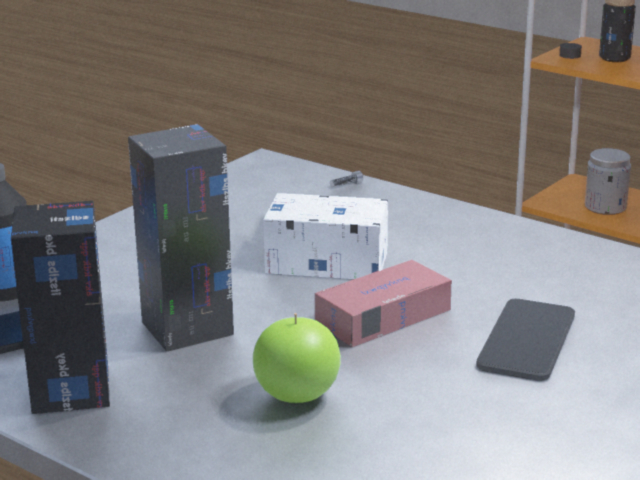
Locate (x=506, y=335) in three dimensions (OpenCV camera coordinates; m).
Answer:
(0.185, 0.095, 1.258)

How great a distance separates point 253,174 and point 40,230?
0.617 m

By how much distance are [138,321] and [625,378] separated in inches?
19.28

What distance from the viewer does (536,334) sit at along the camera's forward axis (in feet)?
4.130

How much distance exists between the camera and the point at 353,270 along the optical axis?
1388 millimetres

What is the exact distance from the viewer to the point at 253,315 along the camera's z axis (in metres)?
1.318

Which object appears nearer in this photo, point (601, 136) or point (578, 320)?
point (578, 320)

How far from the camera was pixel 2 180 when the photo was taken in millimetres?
1323

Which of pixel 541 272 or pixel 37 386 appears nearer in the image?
pixel 37 386

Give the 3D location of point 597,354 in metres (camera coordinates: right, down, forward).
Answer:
(0.270, 0.112, 1.238)

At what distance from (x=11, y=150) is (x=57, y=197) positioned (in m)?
0.433

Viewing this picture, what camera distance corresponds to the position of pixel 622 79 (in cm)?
239.2

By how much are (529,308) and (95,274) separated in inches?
18.19

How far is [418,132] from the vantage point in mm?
3995

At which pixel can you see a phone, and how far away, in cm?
[526, 339], 125.0 cm

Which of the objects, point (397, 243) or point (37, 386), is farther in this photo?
point (397, 243)

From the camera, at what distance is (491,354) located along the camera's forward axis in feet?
4.014

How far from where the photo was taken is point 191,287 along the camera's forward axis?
48.64 inches
